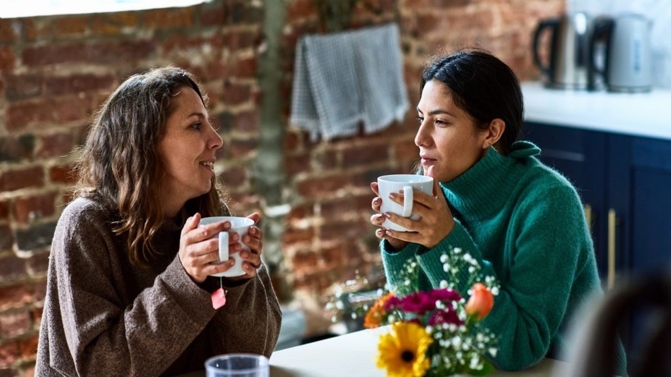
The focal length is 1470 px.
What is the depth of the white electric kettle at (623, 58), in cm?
423.3
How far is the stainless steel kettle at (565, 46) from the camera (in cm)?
439.8
